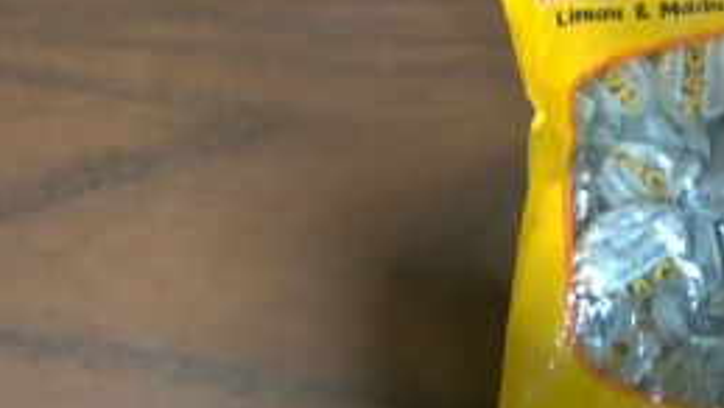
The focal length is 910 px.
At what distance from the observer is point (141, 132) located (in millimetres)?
229

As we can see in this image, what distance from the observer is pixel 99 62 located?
0.24m

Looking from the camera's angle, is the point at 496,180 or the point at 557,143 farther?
the point at 496,180

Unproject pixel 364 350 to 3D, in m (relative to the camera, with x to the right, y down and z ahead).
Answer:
(0.001, 0.033, 0.206)

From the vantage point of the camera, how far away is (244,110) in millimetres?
228

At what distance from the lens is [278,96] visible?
0.23 m

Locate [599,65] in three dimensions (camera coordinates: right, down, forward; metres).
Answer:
(0.049, -0.029, 0.185)

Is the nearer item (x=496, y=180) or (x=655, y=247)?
(x=655, y=247)

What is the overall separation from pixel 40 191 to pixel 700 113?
0.511 ft

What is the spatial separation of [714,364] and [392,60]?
10.5 cm

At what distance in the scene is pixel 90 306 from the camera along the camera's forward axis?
8.51 inches

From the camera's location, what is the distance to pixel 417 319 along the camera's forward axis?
0.21 m

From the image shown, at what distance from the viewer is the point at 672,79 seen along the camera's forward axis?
182 millimetres

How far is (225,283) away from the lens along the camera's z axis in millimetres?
214

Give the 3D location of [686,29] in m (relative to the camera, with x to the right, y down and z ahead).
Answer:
(0.067, -0.036, 0.184)

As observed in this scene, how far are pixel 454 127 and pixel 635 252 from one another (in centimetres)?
6.0

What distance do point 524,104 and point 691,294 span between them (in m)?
0.07

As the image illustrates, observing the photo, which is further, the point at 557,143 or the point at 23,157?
the point at 23,157

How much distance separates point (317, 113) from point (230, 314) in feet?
0.17

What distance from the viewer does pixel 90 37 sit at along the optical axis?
0.24 m

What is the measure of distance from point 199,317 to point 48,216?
0.05m
